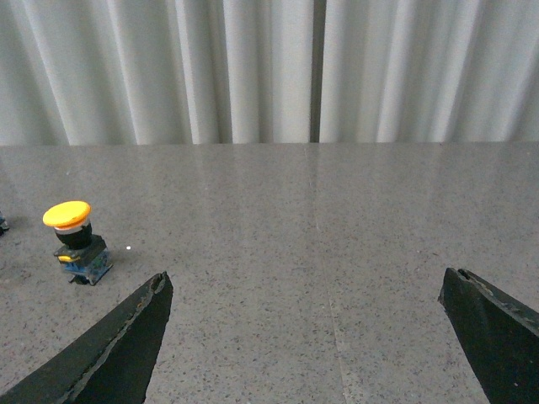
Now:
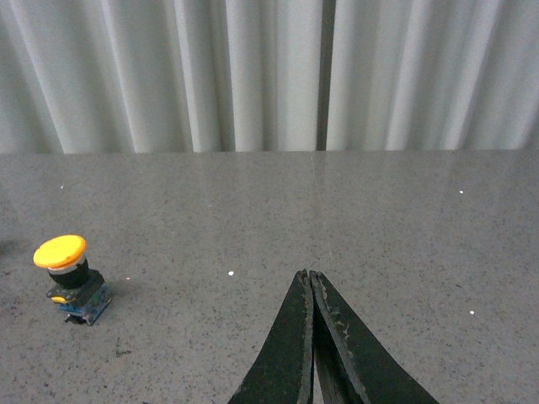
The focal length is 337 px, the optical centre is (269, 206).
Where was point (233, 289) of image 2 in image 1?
[225, 257]
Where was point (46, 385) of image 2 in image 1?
[53, 331]
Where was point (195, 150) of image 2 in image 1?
[194, 142]
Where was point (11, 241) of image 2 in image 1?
[20, 217]
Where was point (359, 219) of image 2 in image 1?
[346, 200]
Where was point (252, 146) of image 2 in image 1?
[248, 138]
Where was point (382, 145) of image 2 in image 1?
[373, 137]
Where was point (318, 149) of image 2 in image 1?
[312, 141]
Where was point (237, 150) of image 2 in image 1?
[235, 142]
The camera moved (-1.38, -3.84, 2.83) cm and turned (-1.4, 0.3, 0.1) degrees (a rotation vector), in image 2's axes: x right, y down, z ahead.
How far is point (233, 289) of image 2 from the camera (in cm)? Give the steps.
Match in image 1: (225, 257)
Lens distortion: small
Without the rotation = (225, 257) rotated by (1.4, -0.3, -0.1) degrees = (223, 249)
Parallax in y = 249 - 289 = -40 px
Pixels from centre = 249 - 206 = 43 px
Depth = (focal length × move down - pixels from centre × move ahead) / parallax = (337 × (-3.84) - 43 × 2.83) / (-40) = (-1294.08 - 121.69) / (-40) = -1415.77 / (-40) = 35.4 cm
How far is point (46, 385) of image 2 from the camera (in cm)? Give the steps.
Match in image 1: (53, 331)
Lens distortion: small
Without the rotation = (53, 331) rotated by (1.4, -0.3, -0.1) degrees = (53, 322)
Parallax in y = 322 - 385 = -63 px
Pixels from centre = 322 - 206 = 116 px
Depth = (focal length × move down - pixels from centre × move ahead) / parallax = (337 × (-3.84) - 116 × 2.83) / (-63) = (-1294.08 - 328.28) / (-63) = -1622.36 / (-63) = 25.8 cm
